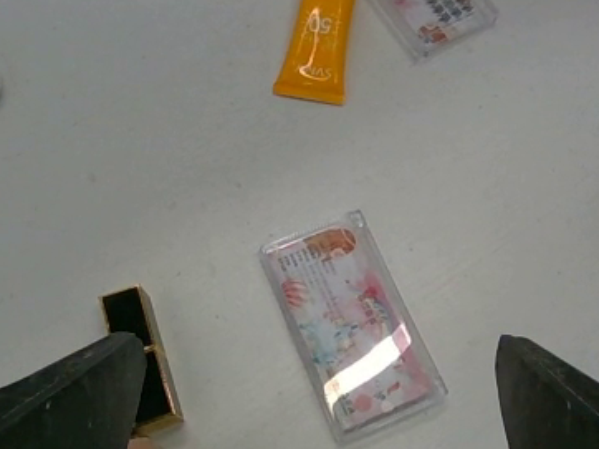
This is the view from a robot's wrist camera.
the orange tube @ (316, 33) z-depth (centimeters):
41
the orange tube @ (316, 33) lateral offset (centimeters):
left by 1
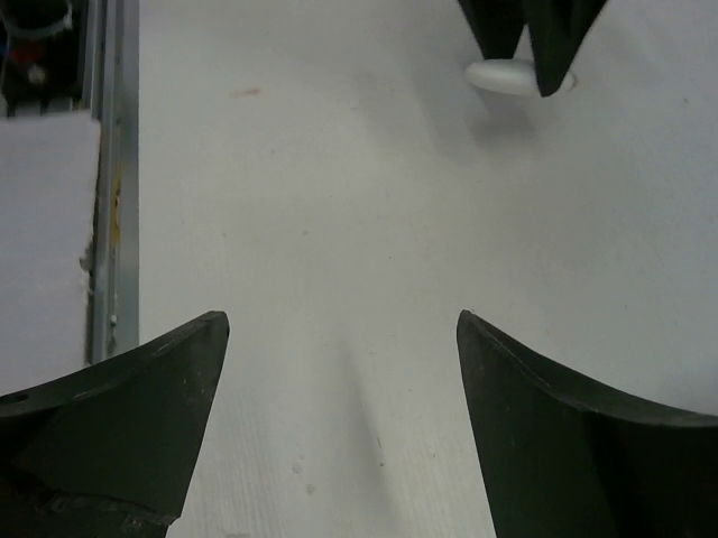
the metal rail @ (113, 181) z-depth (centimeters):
39
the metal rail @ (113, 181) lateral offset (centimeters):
left by 21
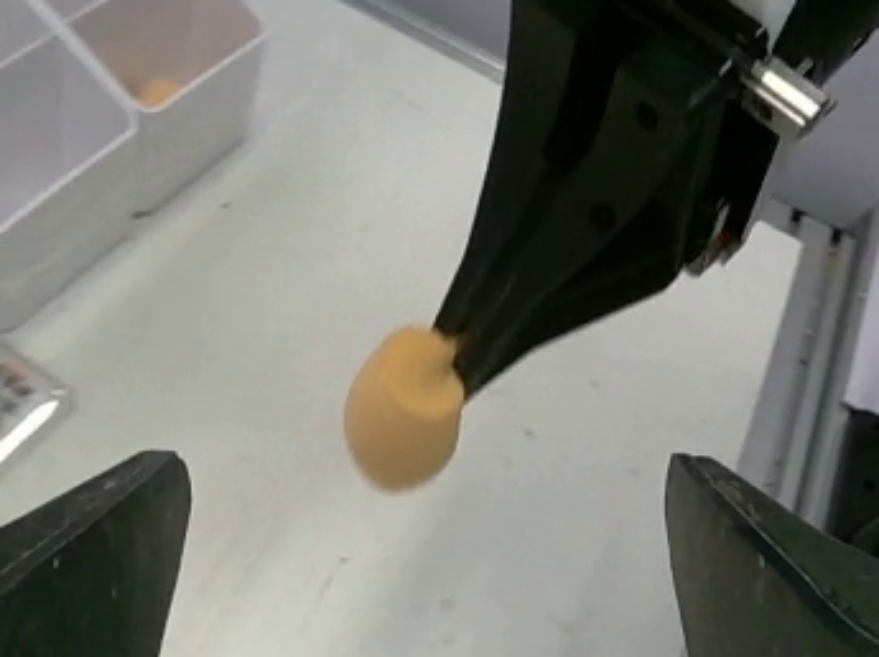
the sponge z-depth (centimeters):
27
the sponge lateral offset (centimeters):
left by 1
